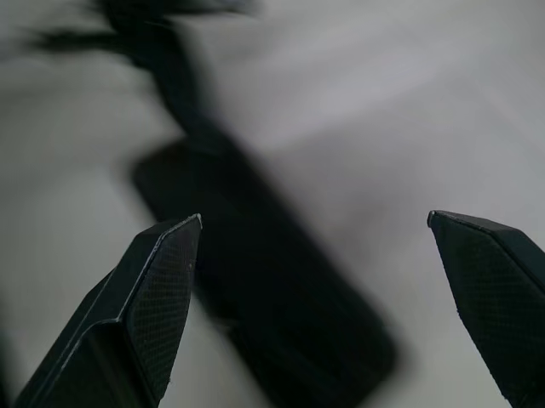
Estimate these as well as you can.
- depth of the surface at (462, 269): 8.6 cm
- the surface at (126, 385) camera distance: 6.1 cm
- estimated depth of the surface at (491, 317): 7.4 cm
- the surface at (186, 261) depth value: 9.0 cm
